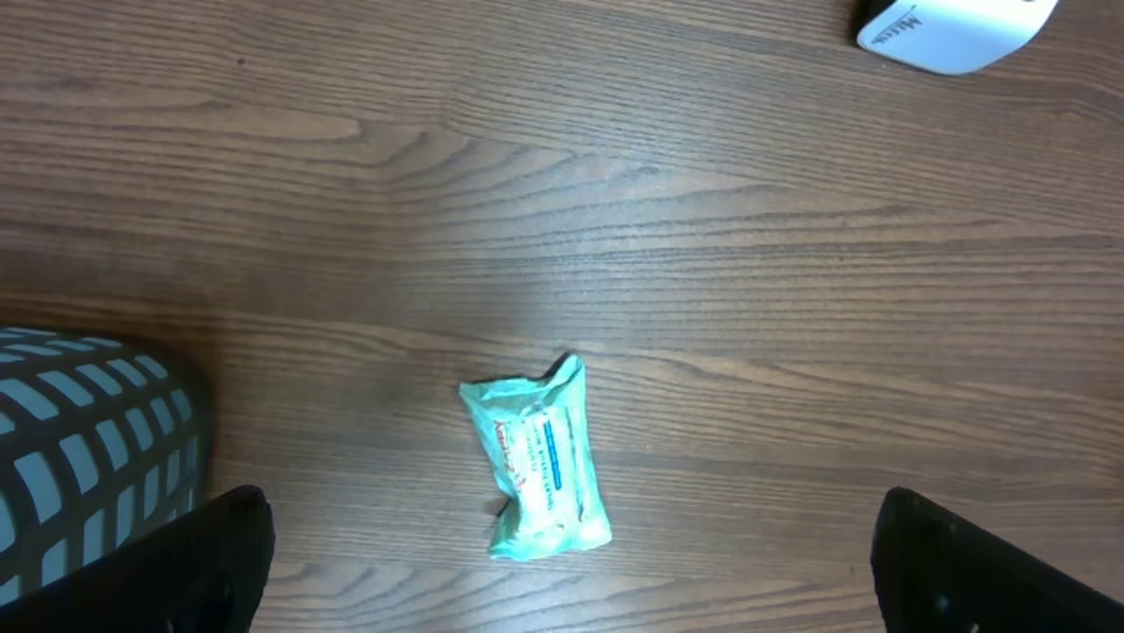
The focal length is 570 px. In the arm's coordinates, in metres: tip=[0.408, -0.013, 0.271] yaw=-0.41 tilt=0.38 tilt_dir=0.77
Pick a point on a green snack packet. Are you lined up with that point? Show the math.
Green snack packet: pixel (529, 412)
Spot straight below the gripper: (498, 324)
Offset right in the picture ≈ 0.018 m
Offset up in the picture ≈ -0.051 m
Picture right, in the arm's axes = (cos(yaw), sin(yaw)) = (cos(-0.41), sin(-0.41)) = (0.917, -0.399)
Picture up, in the arm's axes = (-sin(yaw), cos(yaw)) = (0.399, 0.917)
Move = offset right × picture right + offset up × picture up = 0.018 × (0.917, -0.399) + (-0.051) × (0.399, 0.917) = (-0.004, -0.054) m
Target = tip + move = (0.408, -0.013) + (-0.004, -0.054) = (0.404, -0.067) m
Distance to move = √((-0.004)² + (-0.054)²) = 0.054 m
Lined up (within 0.02 m)? 0.054 ≥ 0.02, so no
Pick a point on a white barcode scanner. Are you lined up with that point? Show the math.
White barcode scanner: pixel (945, 36)
Spot straight below the gripper: (498, 324)
Offset right in the picture ≈ 0.266 m
Offset up in the picture ≈ 0.180 m
Picture right, in the arm's axes = (cos(yaw), sin(yaw)) = (cos(-0.41), sin(-0.41)) = (0.917, -0.399)
Picture up, in the arm's axes = (-sin(yaw), cos(yaw)) = (0.399, 0.917)
Move = offset right × picture right + offset up × picture up = 0.266 × (0.917, -0.399) + 0.180 × (0.399, 0.917) = (0.316, 0.059) m
Target = tip + move = (0.408, -0.013) + (0.316, 0.059) = (0.724, 0.046) m
Distance to move = √(0.316² + 0.059²) = 0.321 m
Lined up (within 0.02 m)? 0.321 ≥ 0.02, so no
